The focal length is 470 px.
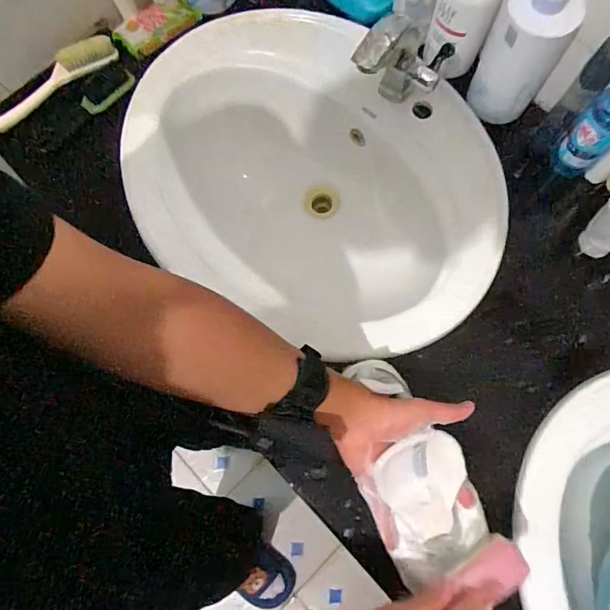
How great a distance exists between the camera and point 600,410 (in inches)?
20.99

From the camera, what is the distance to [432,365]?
2.710 feet

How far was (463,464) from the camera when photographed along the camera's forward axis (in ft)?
1.573

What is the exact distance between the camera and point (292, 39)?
66.3cm

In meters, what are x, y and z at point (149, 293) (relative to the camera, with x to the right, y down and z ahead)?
(-0.110, -0.009, 0.338)

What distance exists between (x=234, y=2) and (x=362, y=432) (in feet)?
2.066

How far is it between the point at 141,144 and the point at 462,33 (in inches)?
17.31

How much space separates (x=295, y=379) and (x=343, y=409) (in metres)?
0.058

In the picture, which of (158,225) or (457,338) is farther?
(457,338)

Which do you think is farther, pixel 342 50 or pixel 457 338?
pixel 457 338

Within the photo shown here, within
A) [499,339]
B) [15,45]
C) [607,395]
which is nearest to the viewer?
[607,395]

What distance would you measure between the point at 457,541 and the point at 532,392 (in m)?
0.357

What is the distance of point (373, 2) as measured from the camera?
0.640m

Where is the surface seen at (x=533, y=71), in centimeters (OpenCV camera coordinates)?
(26.7, -27.3, 52.9)

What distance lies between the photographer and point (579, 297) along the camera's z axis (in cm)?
70.3

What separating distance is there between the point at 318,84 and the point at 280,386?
1.518ft

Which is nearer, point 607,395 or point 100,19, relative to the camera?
point 607,395

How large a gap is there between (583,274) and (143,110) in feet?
2.225

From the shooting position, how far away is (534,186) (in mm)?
671

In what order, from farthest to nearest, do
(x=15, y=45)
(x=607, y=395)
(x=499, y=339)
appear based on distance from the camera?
(x=499, y=339), (x=15, y=45), (x=607, y=395)

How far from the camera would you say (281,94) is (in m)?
0.683

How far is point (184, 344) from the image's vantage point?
13.75 inches

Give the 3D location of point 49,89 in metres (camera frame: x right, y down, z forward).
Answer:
(-0.356, -0.300, 0.656)
